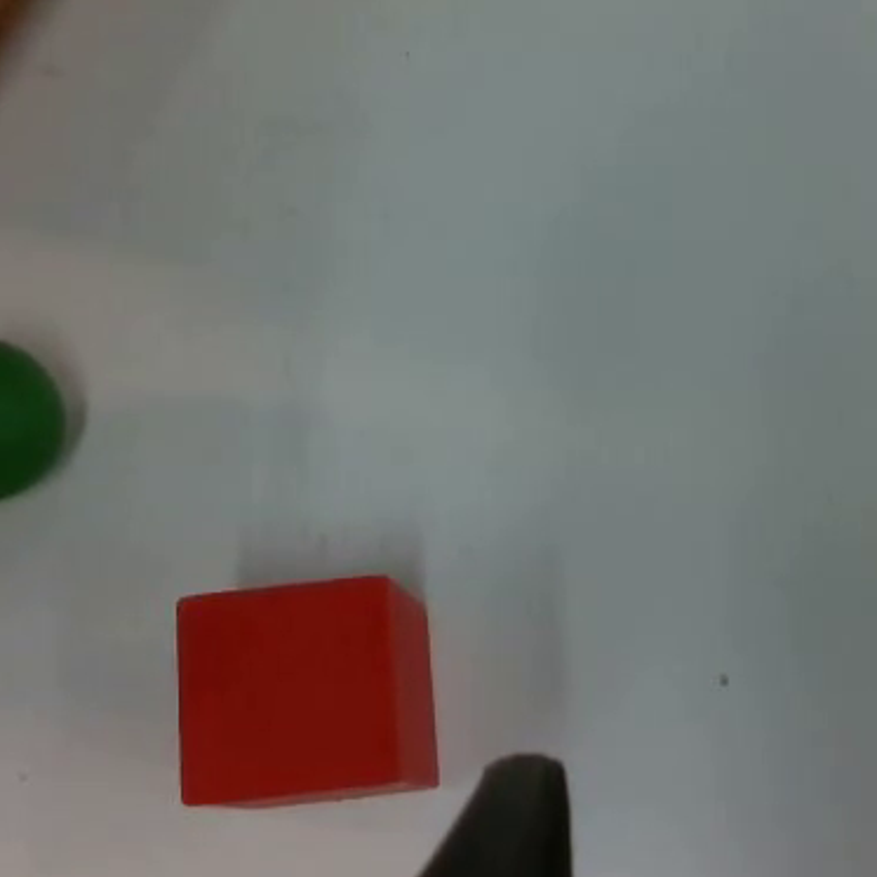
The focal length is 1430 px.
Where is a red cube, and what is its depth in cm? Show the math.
Location: (302, 675)
Endpoints: (179, 702), (432, 681)
Apparent span = sqrt((432 - 179)**2 + (702 - 681)**2) = 254 px
True span ~ 6.4 cm
Distance from the camera = focal length * true span / apparent span = 1430 * 6.4 / 254 = 36.0 cm
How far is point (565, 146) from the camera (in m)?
0.418
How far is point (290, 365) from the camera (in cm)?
40.4
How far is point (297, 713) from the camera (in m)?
0.327
